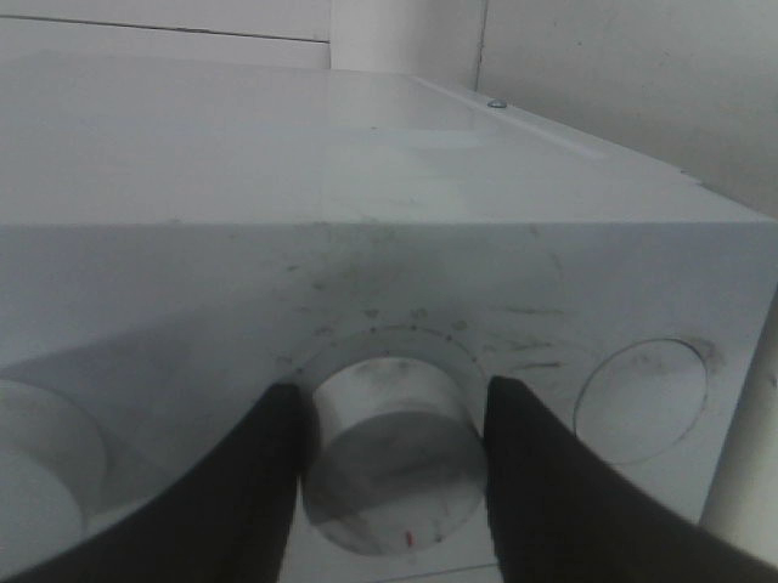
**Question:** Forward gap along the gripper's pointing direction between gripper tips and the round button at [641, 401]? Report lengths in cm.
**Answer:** Along the gripper's pointing direction, the round button at [641, 401] lies ahead of the fingertips by 2.2 centimeters.

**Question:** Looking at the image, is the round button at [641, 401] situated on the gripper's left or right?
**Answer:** Aligning the TCP with the round button at [641, 401] requires a shift to the right.

